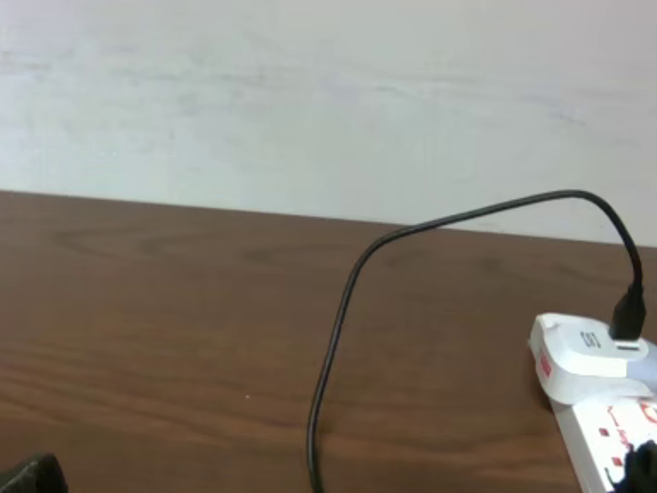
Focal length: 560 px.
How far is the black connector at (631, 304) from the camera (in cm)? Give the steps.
Real size ≈ 3.7 cm
Edges: (622, 340), (637, 283)
Apparent size = √((637 - 622)² + (340 - 283)²) = 59 px
Depth = focal length × real size / apparent size = 560 × 3.7 / 59 = 35.1 cm
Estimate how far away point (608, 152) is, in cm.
55.7
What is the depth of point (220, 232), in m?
0.574
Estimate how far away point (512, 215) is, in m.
0.601
